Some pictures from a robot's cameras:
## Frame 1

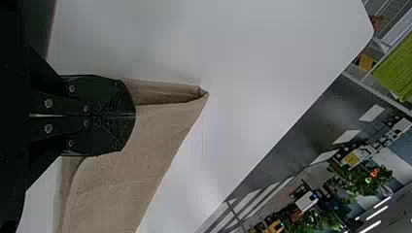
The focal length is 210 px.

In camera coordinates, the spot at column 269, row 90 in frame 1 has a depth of 17 in.
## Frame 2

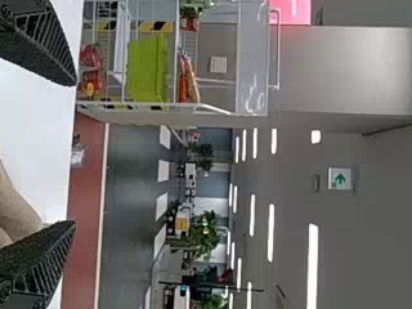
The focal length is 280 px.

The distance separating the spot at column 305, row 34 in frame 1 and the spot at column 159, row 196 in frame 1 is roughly 19 in.
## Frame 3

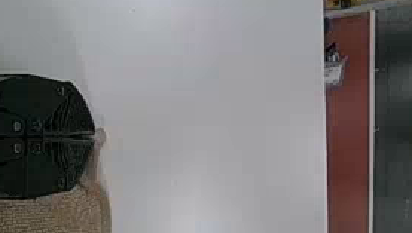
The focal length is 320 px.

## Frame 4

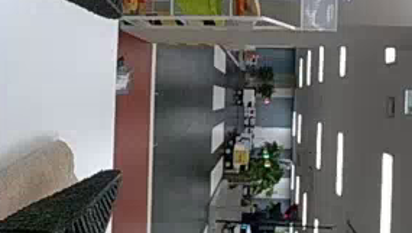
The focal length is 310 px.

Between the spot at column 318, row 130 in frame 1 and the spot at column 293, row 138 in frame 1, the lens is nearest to the spot at column 293, row 138 in frame 1.
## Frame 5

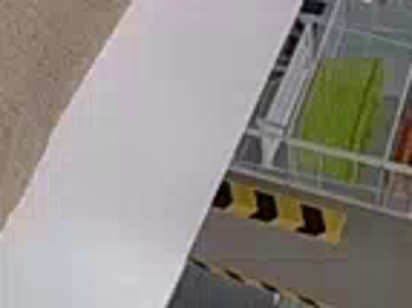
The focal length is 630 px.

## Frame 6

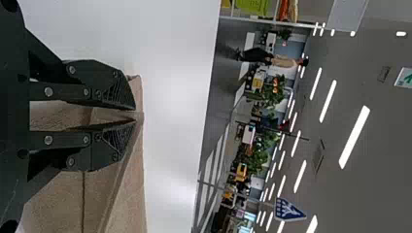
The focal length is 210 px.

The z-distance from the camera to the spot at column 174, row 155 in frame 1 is 17 in.
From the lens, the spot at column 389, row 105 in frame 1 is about 248 in away.
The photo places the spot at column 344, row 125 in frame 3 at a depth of 95 in.
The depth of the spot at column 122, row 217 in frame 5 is 21 in.
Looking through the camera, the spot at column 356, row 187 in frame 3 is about 105 in away.
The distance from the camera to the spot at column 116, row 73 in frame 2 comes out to 71 in.
